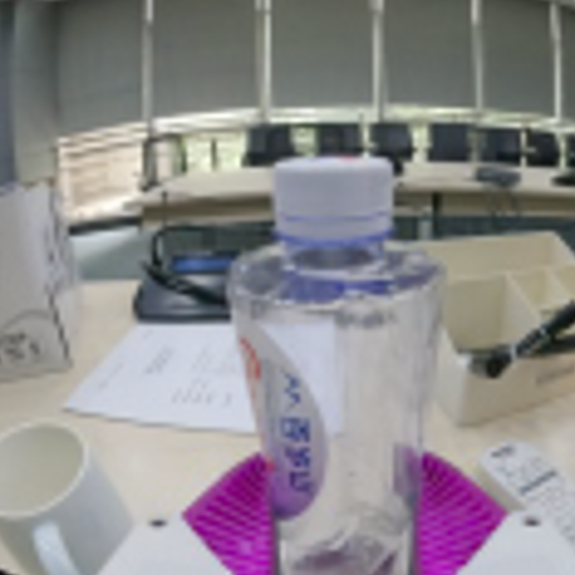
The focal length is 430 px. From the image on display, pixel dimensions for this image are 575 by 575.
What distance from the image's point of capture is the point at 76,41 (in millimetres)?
4190

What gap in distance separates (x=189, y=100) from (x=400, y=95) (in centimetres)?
256.6

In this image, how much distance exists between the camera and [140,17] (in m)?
4.189

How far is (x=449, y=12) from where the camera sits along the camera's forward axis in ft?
14.366

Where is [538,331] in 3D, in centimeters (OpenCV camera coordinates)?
(20.6, 3.7, 31.2)

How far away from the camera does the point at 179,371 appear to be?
18.18 inches

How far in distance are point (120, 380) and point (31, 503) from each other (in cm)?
23.1

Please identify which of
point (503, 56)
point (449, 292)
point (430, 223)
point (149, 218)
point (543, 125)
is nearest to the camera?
point (449, 292)

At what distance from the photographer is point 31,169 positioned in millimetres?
4099

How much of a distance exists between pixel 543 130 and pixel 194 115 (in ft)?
15.471

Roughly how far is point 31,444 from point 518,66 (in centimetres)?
631.6

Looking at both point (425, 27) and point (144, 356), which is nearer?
point (144, 356)

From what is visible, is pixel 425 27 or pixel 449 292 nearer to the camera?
pixel 449 292

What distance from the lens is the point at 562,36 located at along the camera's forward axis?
4.451 meters

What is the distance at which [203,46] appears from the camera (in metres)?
4.432

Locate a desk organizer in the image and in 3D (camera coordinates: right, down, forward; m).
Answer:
(533,356), at (0.208, 0.060, 0.321)

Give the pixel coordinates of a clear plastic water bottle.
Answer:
(326, 405)

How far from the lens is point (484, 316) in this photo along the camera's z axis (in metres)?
0.420

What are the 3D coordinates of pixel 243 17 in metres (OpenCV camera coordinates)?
(-0.628, -3.169, 4.328)

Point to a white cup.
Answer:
(51, 498)
